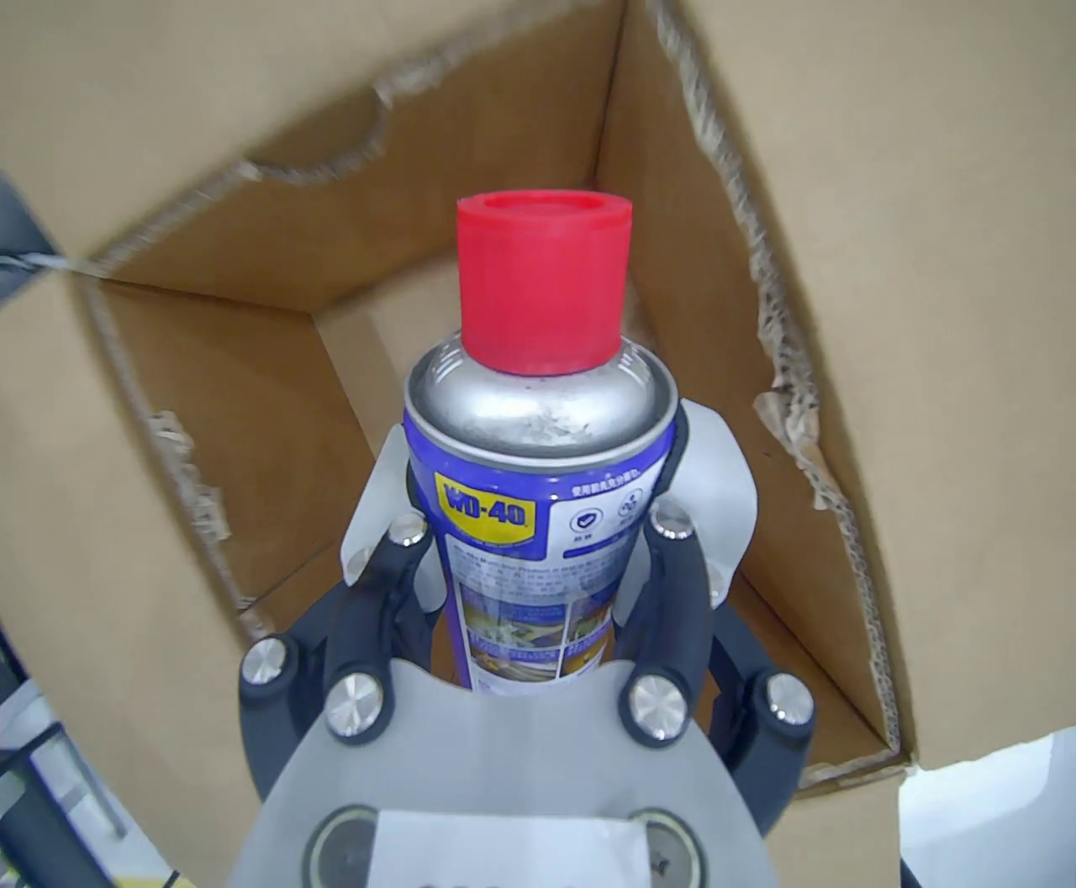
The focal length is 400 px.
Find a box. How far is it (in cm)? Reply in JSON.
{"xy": [248, 192], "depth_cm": 14.1}
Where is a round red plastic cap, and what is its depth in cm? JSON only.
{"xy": [543, 260], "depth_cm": 6.8}
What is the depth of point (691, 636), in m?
0.067
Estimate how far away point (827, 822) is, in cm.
14.4
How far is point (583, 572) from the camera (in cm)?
9.3
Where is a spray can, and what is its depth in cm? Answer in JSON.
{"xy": [540, 420], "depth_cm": 7.7}
